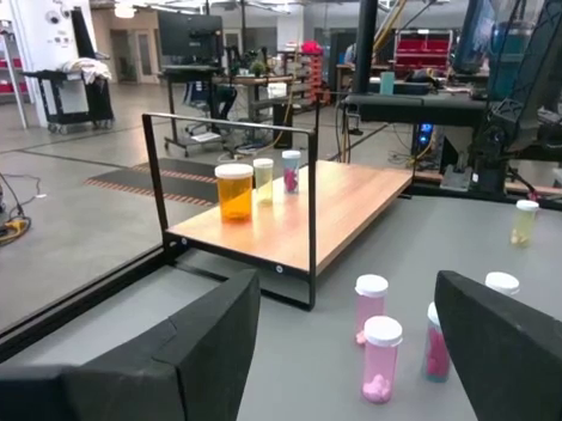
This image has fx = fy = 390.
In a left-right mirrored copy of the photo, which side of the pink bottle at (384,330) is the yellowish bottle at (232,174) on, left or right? Right.
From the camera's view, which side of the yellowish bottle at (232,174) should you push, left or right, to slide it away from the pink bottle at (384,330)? Right.
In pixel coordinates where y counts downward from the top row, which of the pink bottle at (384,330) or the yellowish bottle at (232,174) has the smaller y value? The yellowish bottle.
